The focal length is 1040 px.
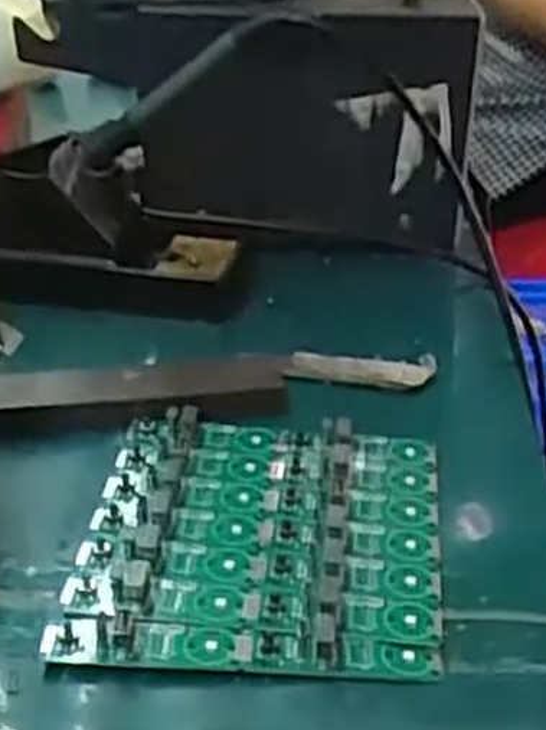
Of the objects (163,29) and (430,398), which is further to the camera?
(163,29)

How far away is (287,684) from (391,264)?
1.054 ft

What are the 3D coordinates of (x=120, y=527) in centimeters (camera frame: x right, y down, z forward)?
(-5.9, 6.3, 40.3)

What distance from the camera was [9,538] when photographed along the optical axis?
16.13 inches

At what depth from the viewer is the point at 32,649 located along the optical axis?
1.168 ft

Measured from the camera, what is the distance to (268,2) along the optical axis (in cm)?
57.7

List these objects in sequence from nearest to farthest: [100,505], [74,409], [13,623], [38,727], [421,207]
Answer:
[38,727], [13,623], [100,505], [74,409], [421,207]

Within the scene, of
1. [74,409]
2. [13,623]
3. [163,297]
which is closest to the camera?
[13,623]

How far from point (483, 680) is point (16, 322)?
320 millimetres

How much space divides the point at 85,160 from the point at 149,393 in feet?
0.472

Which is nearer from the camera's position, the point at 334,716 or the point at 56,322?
the point at 334,716

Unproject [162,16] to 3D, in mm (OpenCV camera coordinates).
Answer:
(-57, -177, 561)

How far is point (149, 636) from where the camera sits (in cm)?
35.8

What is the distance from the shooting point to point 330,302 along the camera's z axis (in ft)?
1.941

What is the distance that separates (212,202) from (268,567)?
28.1 centimetres

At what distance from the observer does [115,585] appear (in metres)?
0.370

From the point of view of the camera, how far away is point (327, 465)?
0.436m

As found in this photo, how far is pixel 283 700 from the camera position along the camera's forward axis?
1.115 ft

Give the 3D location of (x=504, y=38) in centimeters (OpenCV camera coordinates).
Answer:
(29.0, -40.3, 134.6)

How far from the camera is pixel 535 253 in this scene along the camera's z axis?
5.073 feet

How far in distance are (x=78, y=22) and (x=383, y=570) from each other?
33.9 centimetres

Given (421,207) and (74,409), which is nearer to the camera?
(74,409)

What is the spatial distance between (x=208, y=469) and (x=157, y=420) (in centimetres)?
3.7
